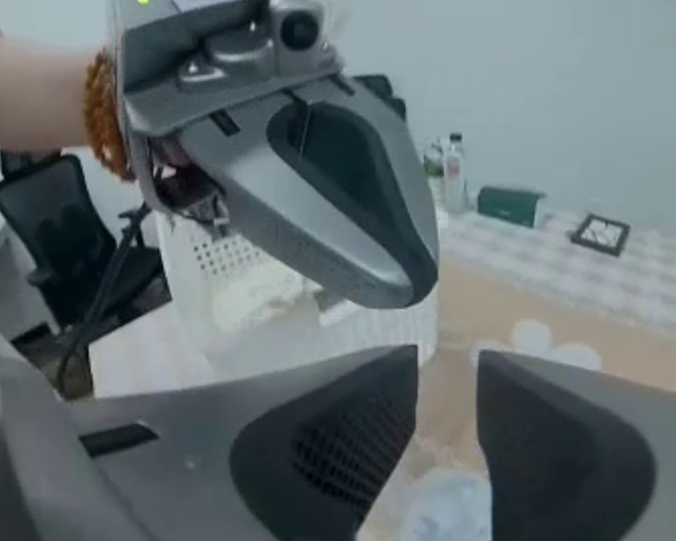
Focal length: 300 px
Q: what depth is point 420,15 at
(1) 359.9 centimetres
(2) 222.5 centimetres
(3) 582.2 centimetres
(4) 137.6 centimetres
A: 4
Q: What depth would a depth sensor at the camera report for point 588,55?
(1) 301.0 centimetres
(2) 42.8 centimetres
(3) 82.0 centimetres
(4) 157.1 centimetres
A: 3
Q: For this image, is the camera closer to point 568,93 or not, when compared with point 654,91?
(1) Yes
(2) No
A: 2
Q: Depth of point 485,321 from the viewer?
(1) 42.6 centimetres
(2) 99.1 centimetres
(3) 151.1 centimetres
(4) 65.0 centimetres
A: 1
